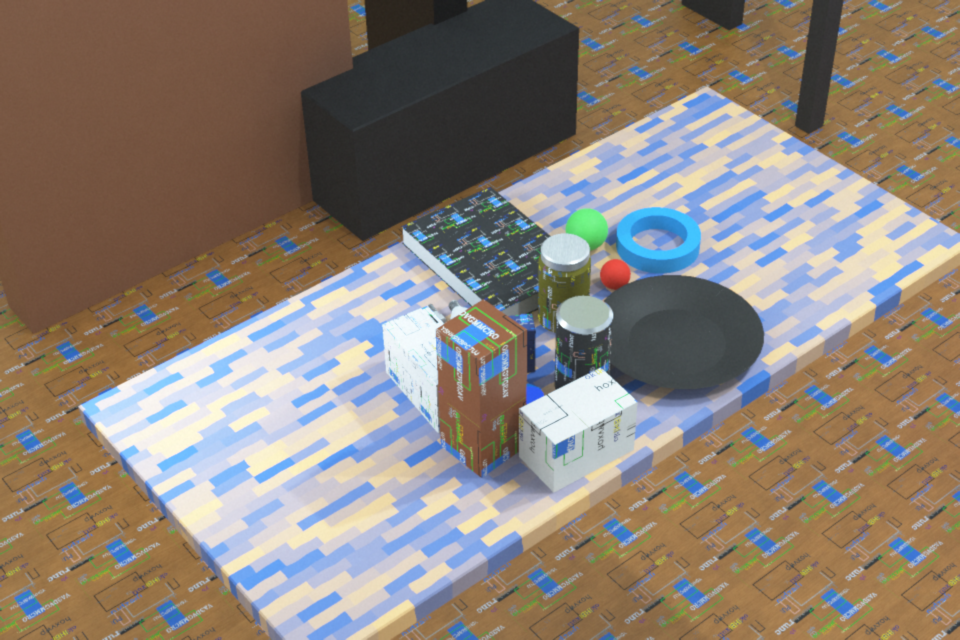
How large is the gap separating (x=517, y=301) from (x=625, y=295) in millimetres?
140

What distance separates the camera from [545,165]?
12.331 feet

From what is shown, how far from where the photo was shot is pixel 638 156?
2191mm

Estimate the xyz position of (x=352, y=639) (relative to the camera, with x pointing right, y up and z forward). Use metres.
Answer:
(-0.132, -0.330, 1.566)

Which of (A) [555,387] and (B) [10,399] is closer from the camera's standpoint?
(A) [555,387]

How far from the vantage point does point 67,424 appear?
311.5 centimetres

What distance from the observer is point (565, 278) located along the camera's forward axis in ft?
6.037

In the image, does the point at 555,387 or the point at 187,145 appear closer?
the point at 555,387

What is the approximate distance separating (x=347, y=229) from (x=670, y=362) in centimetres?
182.4

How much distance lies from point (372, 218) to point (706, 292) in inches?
66.28

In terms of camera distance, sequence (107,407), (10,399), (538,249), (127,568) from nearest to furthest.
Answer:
1. (107,407)
2. (538,249)
3. (127,568)
4. (10,399)

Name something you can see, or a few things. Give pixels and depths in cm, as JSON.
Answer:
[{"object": "jar", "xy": [561, 275], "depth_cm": 183.9}, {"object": "can", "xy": [582, 339], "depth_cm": 174.1}]

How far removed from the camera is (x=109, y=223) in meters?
3.294

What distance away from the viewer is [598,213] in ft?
6.587

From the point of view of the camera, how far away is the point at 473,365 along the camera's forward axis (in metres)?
1.619

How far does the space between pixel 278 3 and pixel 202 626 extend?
53.39 inches

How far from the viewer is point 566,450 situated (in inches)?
66.05

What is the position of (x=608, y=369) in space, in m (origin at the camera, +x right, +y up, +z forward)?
(0.153, -0.059, 1.799)
